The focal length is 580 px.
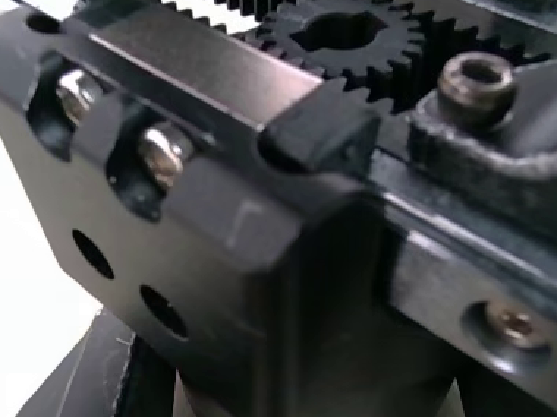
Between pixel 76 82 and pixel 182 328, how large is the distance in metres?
0.024

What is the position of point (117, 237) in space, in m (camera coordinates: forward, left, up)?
(0.052, 0.015, -0.003)

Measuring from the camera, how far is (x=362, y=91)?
5.3 centimetres

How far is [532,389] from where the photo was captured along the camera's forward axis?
0.047 m

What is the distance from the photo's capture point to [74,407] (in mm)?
60

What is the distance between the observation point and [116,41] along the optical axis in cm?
5.4

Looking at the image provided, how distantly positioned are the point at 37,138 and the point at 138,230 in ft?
0.043

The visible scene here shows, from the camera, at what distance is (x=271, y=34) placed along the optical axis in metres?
0.062

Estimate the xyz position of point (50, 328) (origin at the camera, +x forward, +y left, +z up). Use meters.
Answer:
(0.103, 0.042, -0.022)

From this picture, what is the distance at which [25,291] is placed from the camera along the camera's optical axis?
0.353ft

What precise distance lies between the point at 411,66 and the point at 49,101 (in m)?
0.035

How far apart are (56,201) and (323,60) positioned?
0.096 ft

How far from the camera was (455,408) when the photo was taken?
0.300ft

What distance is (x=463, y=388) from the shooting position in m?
0.077

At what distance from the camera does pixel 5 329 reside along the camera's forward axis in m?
0.102

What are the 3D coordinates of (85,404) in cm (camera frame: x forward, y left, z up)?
(6.0, 2.1, -2.1)
